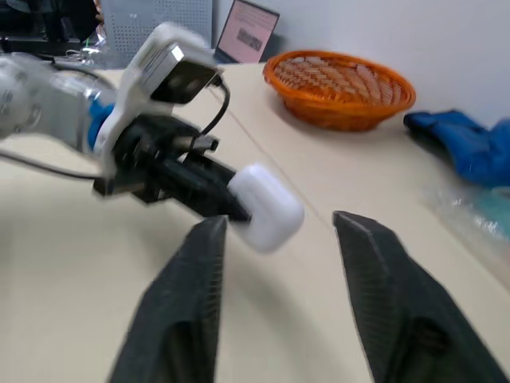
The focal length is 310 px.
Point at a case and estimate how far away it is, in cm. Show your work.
Location: (268, 209)
Endpoints: (231, 179), (289, 238)
Size in pixels = sqrt((289 - 231)^2 + (238 - 179)^2) = 83 px
Actual size: about 5.8 cm
Distance from the camera = focal length * actual size / size in pixels = 310 * 5.8 / 83 = 21.7 cm
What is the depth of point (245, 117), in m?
0.57
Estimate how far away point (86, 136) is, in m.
0.26
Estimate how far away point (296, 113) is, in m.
0.58
